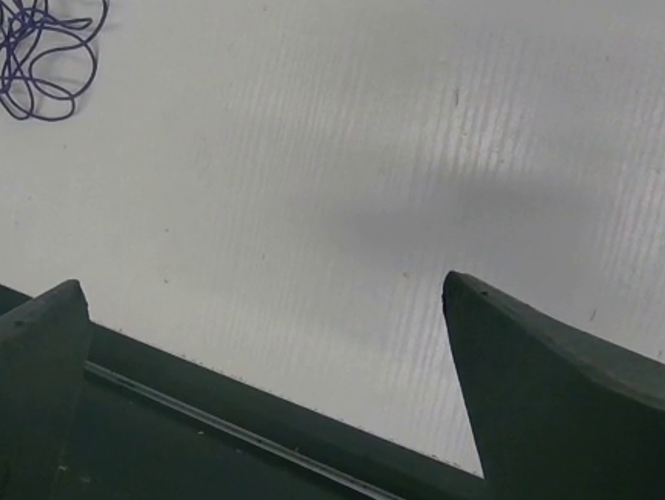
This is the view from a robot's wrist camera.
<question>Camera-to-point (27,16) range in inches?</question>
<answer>13.2 inches</answer>
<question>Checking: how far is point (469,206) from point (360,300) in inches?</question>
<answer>2.7 inches</answer>
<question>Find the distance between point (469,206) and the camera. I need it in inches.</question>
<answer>10.7 inches</answer>
